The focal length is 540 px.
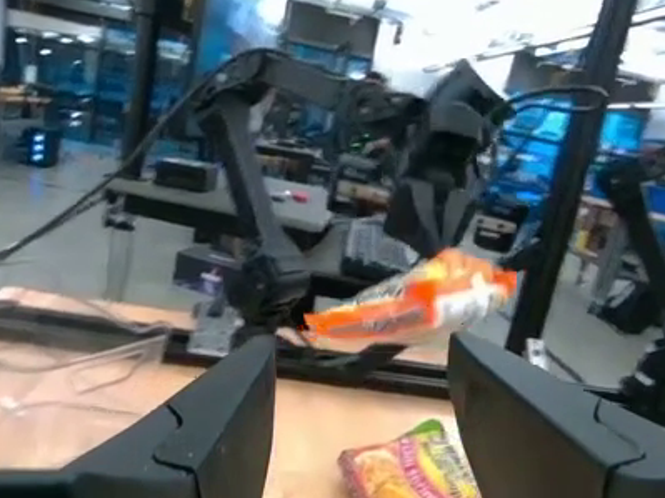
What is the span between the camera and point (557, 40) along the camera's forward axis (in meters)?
5.191

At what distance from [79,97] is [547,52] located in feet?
14.753

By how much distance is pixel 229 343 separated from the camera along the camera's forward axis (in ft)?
2.356

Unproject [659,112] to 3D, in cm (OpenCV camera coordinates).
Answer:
(298.2, -124.9, 506.2)

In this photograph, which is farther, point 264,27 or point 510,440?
point 264,27

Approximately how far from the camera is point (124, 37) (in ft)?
16.684

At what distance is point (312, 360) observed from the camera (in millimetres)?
728

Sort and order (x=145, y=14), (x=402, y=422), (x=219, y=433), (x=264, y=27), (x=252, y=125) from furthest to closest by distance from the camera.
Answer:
(x=264, y=27)
(x=145, y=14)
(x=252, y=125)
(x=402, y=422)
(x=219, y=433)

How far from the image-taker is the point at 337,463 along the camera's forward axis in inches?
21.46

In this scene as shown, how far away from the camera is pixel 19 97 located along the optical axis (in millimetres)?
4886

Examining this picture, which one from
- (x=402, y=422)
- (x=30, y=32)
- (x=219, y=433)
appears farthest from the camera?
(x=30, y=32)

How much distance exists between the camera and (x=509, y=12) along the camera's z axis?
5.184 metres

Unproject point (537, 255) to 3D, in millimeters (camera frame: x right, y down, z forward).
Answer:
(267, 9, 717)

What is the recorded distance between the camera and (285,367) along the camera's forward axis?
704mm

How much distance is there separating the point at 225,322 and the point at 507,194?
0.437 m

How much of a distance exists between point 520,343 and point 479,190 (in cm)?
33.6

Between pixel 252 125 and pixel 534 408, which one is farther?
pixel 252 125

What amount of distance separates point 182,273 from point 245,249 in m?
2.744

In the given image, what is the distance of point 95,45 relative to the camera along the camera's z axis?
5.023 m

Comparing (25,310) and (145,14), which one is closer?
(25,310)

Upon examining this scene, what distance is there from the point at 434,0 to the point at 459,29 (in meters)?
0.355

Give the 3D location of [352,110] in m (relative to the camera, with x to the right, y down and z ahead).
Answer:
(0.020, -0.147, 0.578)

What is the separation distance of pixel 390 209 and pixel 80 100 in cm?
542.2
